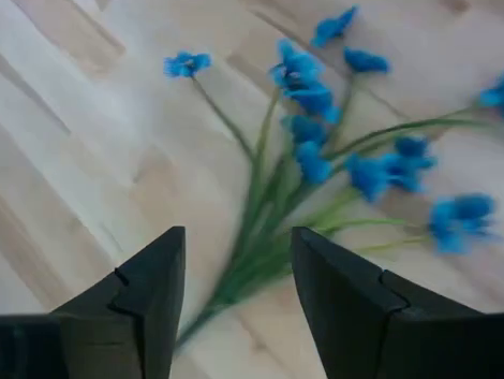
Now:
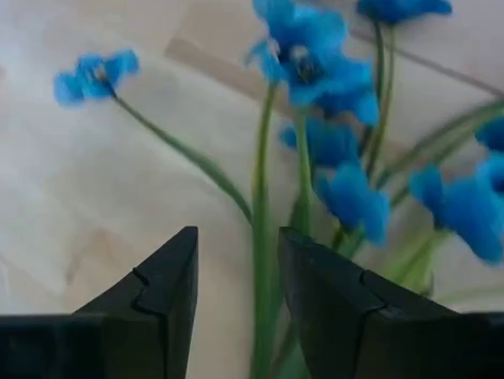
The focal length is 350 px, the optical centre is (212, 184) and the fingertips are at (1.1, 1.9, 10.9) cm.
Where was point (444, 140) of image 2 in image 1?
[370, 141]
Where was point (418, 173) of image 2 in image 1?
[352, 156]
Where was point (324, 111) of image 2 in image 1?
[306, 111]
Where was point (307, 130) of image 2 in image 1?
[295, 120]
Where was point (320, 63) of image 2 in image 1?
[305, 83]
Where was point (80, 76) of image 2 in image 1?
[178, 63]
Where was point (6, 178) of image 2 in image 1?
[112, 114]
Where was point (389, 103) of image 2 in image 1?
[345, 114]
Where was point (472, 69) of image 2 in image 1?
[398, 105]
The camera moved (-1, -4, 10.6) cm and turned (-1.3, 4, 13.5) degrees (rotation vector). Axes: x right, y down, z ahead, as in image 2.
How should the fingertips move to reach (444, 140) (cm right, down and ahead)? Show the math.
Match in image 1: (370, 141)
Lens distortion: small
With the camera's turn undone = (370, 141) rotated by (1.3, -4, -13.5) degrees = (327, 102)
Shift in x = 327 − 444 = -117 px
Pixels from centre = 327 − 212 = 115 px
Depth = (focal length × move right − pixels from centre × move ahead) ÷ shift = (350 × (-1) − 115 × 10.6) ÷ (-117) = (-350 − 1219) ÷ (-117) = -1569 ÷ (-117) = 13.4 cm
Right of the camera = (x − centre x) × depth ÷ focal length = (444 − 212) × 13.4 ÷ 350 = 8.9 cm
Down from the camera = (y − centre y) × depth ÷ focal length = (140 − 184) × 13.4 ÷ 350 = -1.7 cm
From the fingertips = (right, down, depth) − fingertips = (8.9, -1.7, 13.4) − (1.1, 1.9, 10.9) = (7.8, -3.6, 2.5) cm
If I closed now, would that point be between the fingertips? no
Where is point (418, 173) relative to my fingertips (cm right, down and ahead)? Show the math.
Match in image 1: (352, 156)
Lens distortion: small
With the camera's turn undone = (352, 156) rotated by (1.3, -4, -13.5) degrees = (314, 120)
Shift in x = 314 − 418 = -104 px
Pixels from centre = 314 − 212 = 102 px
Depth = (focal length × move right − pixels from centre × move ahead) ÷ shift = (350 × (-1) − 102 × 10.6) ÷ (-104) = (-350 − 1081.2) ÷ (-104) = -1431.2 ÷ (-104) = 13.8 cm
Right of the camera = (x − centre x) × depth ÷ focal length = (418 − 212) × 13.8 ÷ 350 = 8.1 cm
Down from the camera = (y − centre y) × depth ÷ focal length = (173 − 184) × 13.8 ÷ 350 = -0.4 cm
From the fingertips = (right, down, depth) − fingertips = (8.1, -0.4, 13.8) − (1.1, 1.9, 10.9) = (7.0, -2.3, 2.9) cm
If I closed now, would that point be between the fingertips? no
